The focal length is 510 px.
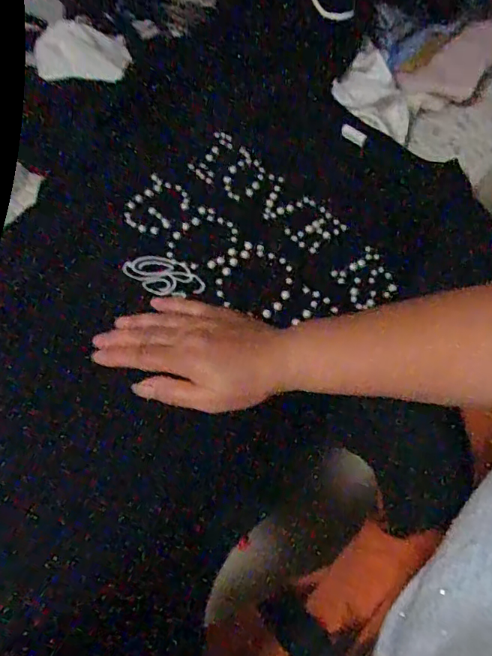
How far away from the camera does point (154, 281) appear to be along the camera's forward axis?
48.5 centimetres

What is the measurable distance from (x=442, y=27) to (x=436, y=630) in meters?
0.666

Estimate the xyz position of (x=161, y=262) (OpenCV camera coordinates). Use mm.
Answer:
(-82, -64, 494)

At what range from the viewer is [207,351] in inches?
15.96

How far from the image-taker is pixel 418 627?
0.741 ft

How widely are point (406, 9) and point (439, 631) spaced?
2.119 feet

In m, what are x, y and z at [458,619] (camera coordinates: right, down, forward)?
(0.089, 0.122, 0.213)

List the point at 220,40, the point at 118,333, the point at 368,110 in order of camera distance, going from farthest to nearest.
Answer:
the point at 220,40 → the point at 368,110 → the point at 118,333

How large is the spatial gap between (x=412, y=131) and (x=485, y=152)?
0.089 metres

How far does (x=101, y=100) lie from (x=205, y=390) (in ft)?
1.418

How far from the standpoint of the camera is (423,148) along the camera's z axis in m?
0.584

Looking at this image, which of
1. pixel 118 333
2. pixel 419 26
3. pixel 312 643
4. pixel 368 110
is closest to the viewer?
pixel 312 643

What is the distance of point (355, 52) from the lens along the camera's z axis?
57.3cm

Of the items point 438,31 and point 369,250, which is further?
point 438,31

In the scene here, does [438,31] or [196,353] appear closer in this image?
[196,353]

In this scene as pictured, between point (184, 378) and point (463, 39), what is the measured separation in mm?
573

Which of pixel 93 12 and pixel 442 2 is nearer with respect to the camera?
pixel 442 2

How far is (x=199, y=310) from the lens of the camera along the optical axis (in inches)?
17.49

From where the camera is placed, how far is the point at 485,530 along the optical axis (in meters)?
0.238

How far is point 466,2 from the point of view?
59.6 cm

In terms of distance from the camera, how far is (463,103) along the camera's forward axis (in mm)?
634

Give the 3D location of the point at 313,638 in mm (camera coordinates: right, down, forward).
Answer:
(51, 237, 389)

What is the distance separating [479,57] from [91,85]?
0.498 meters
